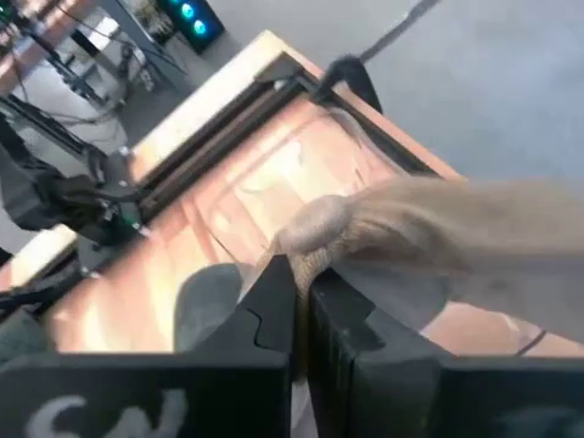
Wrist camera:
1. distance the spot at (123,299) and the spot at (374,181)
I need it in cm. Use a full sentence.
The actual distance between the spot at (123,299) and the spot at (374,181) is close to 37.3 cm.
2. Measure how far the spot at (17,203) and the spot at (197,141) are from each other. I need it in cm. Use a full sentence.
A string stretched from the spot at (17,203) to the spot at (197,141) would measure 26.0 cm.
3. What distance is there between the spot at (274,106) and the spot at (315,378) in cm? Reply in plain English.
Straight-line distance, the spot at (274,106) to the spot at (315,378): 52.0 cm.
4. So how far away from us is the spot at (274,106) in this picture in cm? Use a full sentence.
The camera sees the spot at (274,106) at a depth of 56.6 cm.
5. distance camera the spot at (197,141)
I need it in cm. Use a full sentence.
Measured from the camera, the spot at (197,141) is 59.6 cm away.
